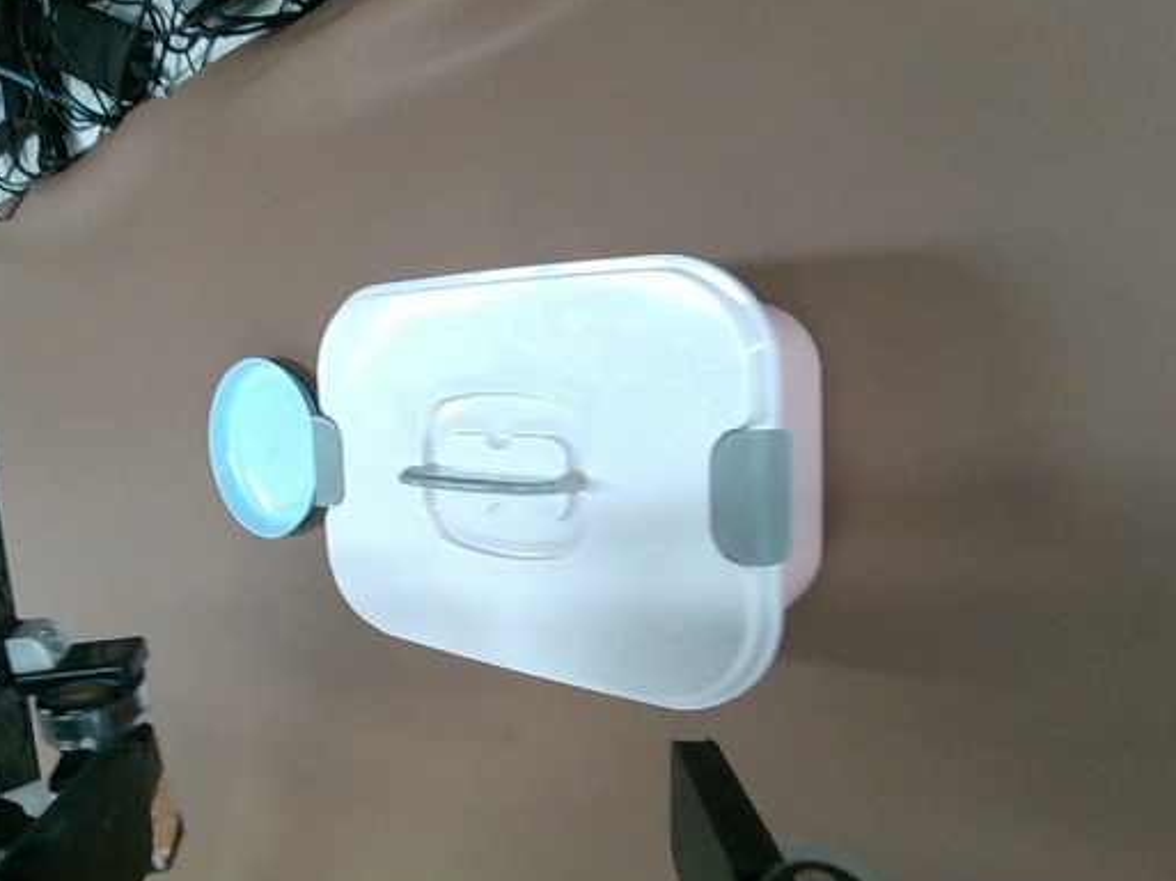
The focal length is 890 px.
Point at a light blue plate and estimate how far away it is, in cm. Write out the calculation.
Position in the image: (262, 430)
Opposite edges: (262, 359), (262, 535)
Apparent size = 535 − 359 = 176 px
Physical size ≈ 18.2 cm
Depth = focal length × physical size ÷ apparent size = 890 × 18.2 ÷ 176 = 92.0 cm
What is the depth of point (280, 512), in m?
0.903
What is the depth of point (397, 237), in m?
0.771
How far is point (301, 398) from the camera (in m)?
0.854
